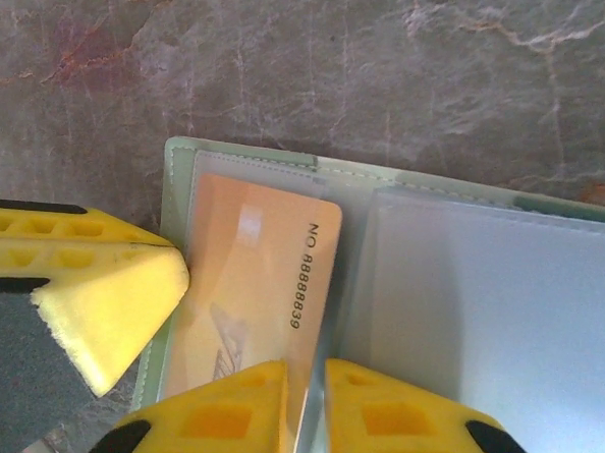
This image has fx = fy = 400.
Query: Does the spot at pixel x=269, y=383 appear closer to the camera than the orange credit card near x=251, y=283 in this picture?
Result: yes
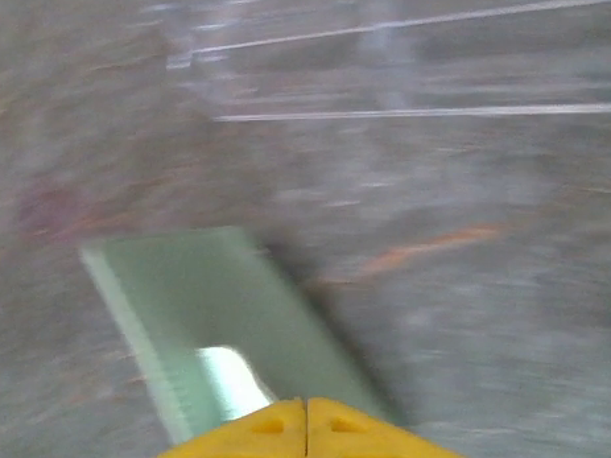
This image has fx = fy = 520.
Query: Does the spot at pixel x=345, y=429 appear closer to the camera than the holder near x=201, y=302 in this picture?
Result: yes
